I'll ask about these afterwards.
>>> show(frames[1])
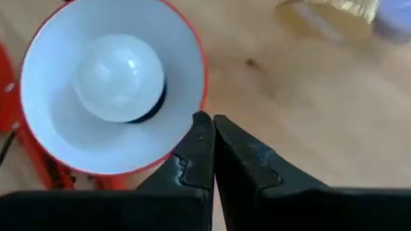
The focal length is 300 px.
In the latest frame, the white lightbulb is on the left.
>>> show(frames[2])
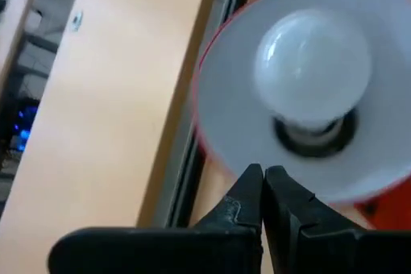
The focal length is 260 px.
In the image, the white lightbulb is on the right.
